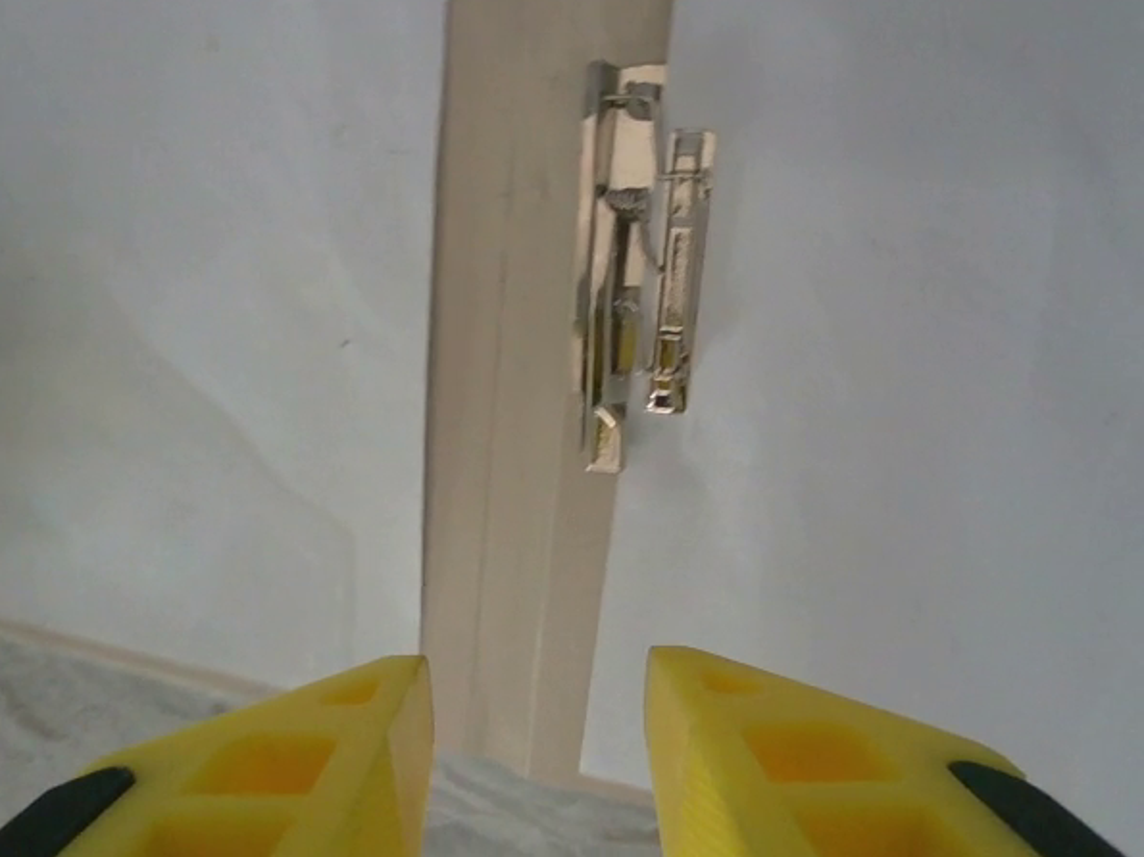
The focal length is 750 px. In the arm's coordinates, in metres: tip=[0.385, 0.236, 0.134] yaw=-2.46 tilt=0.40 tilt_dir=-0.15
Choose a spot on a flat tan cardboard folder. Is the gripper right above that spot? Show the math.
Flat tan cardboard folder: at (500, 325)
Spot straight below the gripper: (652, 470)
Error right in the image ≈ -0.041 m
Error up in the image ≈ 0.040 m
Image right, in the arm's axes = (cos(yaw), sin(yaw)) = (cos(-2.46), sin(-2.46)) = (-0.777, -0.630)
Image up, in the arm's axes = (-sin(yaw), cos(yaw)) = (0.630, -0.777)
Move = error right × image right + error up × image up = -0.041 × (-0.777, -0.630) + 0.040 × (0.630, -0.777) = (0.057, -0.005) m
New position = tip + move = (0.385, 0.236) + (0.057, -0.005) = (0.442, 0.231) m
Distance to move = √(0.057² + (-0.005)²) = 0.057 m
Lined up (within 0.02 m)? 0.057 ≥ 0.02, so no
